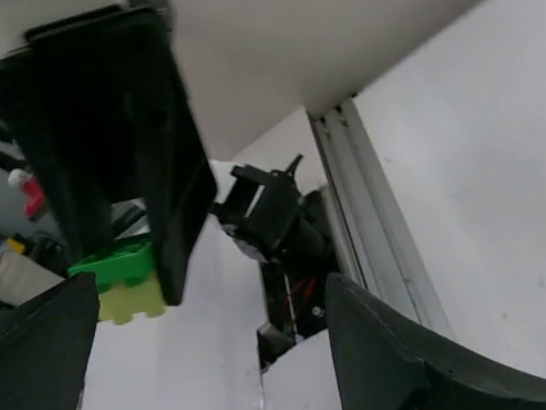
Which is farther from the spot the photo was taken from, point column 299, row 339 or point column 149, row 307? -> Point column 299, row 339
How much distance separates the camera from point column 206, row 13? -> 70.2 centimetres
Depth order question: does point column 280, row 390 come after point column 269, row 1 going away from the camera? -> No
camera to point column 344, row 148 longer than camera to point column 30, row 59? -> Yes
What's the spatial distance between point column 206, row 13 and point column 149, row 307? -> 58.1 centimetres
